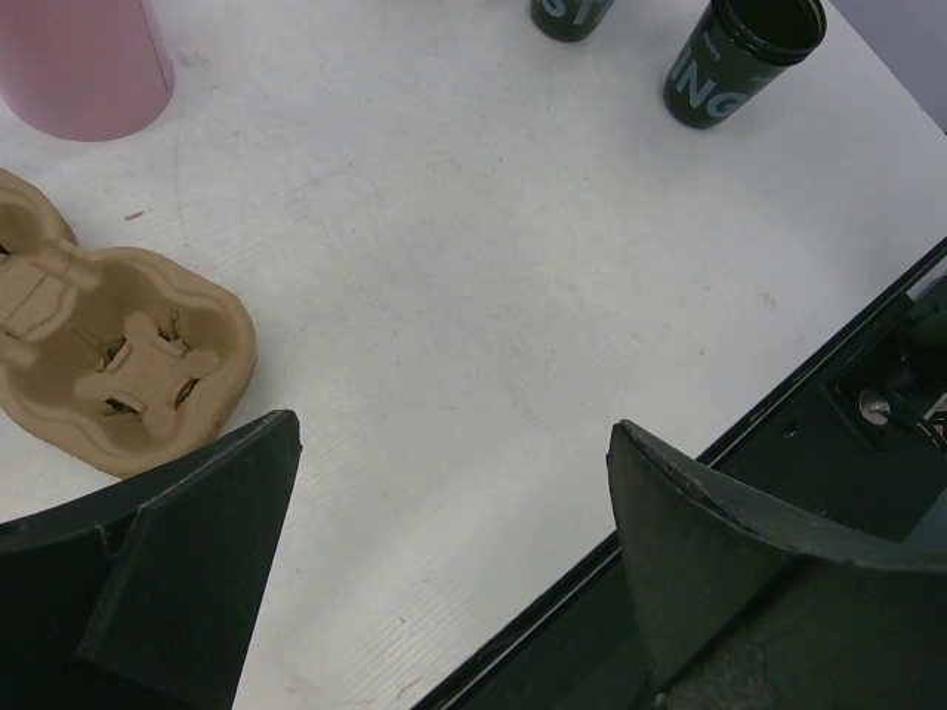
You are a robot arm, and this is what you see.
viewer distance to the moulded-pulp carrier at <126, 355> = 32.2 centimetres
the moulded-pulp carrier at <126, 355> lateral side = Left
